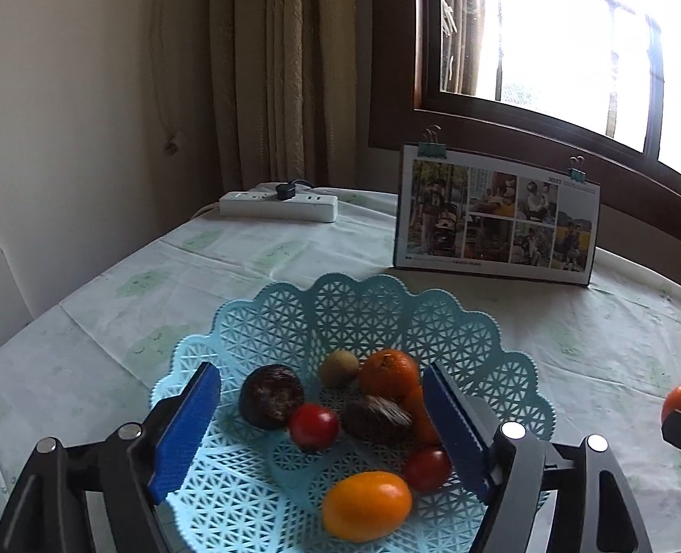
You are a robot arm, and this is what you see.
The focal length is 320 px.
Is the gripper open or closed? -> The gripper is open.
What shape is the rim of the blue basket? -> Round with scalloped edges
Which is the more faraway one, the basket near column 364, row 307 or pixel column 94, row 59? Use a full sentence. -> From the camera's viewpoint, the farther of the basket near column 364, row 307 and pixel column 94, row 59 is pixel column 94, row 59.
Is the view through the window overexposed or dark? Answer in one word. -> Overexposed
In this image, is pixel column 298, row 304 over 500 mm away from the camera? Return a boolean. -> false
